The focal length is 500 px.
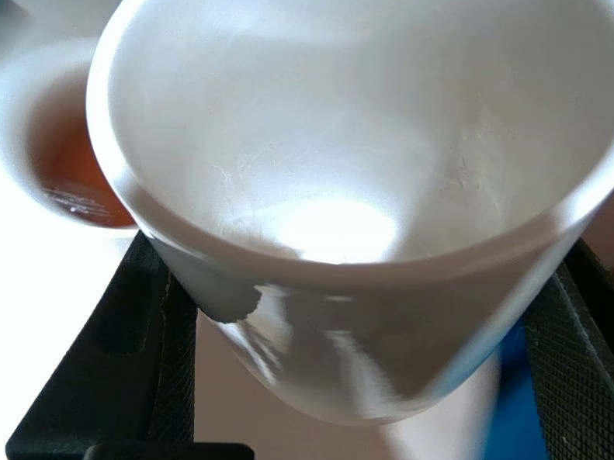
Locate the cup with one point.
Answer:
(365, 176)

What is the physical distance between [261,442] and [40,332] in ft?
0.424

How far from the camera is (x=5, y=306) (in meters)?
0.254

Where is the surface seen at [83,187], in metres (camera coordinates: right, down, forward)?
(-0.100, -0.019, 0.224)

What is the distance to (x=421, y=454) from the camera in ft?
0.987

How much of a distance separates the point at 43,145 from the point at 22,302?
9.4 cm

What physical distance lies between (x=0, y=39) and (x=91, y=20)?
53 millimetres

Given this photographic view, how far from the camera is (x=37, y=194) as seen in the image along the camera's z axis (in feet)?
0.632

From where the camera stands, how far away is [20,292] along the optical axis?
0.259m

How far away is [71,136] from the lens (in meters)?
0.227

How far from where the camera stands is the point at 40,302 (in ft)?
0.855

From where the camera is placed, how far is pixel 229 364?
28.3 cm

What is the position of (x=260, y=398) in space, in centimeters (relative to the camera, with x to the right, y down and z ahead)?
(-2.6, 9.5, 28.2)

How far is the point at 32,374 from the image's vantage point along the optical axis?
0.249 meters
